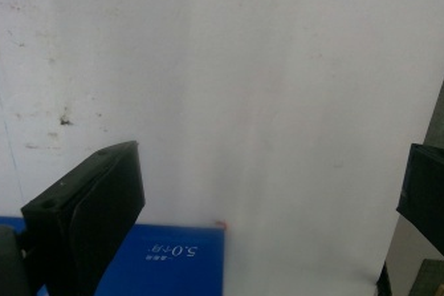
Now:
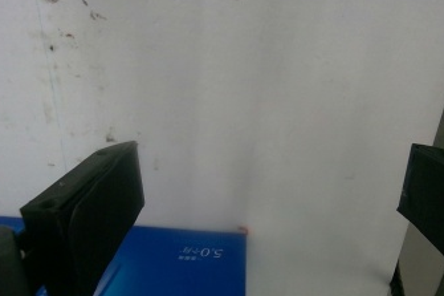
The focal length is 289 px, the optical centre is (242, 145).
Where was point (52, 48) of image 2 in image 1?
out of view
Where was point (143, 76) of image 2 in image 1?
[103, 47]
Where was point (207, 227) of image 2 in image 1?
[181, 222]
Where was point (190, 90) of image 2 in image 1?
[158, 65]
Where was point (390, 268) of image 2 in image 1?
[378, 263]
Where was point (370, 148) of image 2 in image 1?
[361, 133]
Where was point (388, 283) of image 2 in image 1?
[375, 282]
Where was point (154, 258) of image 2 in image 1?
[118, 258]
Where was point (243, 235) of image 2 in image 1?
[220, 230]
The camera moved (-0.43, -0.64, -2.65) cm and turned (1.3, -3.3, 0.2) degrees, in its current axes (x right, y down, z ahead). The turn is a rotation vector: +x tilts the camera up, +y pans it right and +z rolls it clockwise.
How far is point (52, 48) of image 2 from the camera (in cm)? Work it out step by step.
Same point in image 1: out of view, so can't triangulate
Depth by eye ~ 20.7 cm
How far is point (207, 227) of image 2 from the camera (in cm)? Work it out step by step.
Same point in image 1: (181, 222)
Lens distortion: small
Corrected for the turn = (181, 222) rotated by (-1.3, 3.3, -0.2) degrees = (198, 228)
Parallax in x = 198 - 207 = -9 px, too small to triangulate
Depth by eye ~ 25.6 cm
